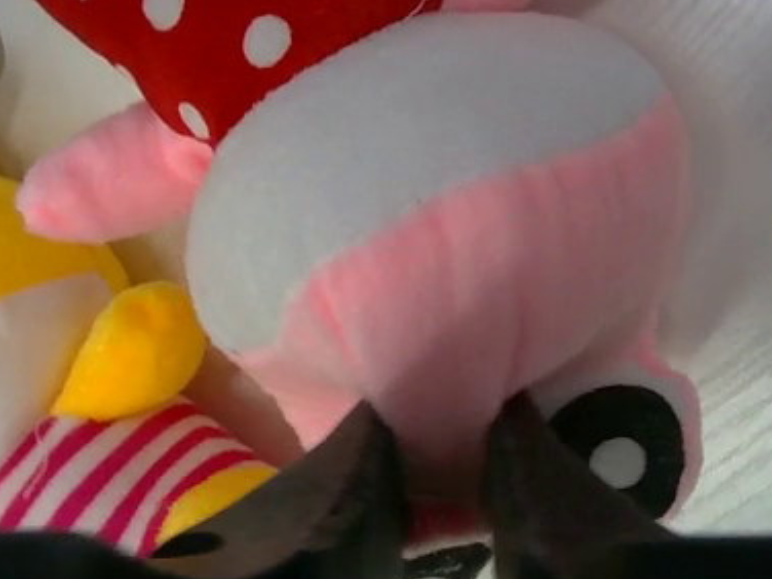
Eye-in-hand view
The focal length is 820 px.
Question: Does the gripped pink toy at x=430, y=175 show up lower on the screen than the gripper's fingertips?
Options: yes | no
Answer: no

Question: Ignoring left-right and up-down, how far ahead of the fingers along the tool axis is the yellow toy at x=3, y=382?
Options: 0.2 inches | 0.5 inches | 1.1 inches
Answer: 1.1 inches

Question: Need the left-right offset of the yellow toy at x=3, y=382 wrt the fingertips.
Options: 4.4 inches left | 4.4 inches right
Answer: 4.4 inches left

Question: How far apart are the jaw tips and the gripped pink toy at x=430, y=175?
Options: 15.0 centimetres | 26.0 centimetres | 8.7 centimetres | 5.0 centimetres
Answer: 5.0 centimetres

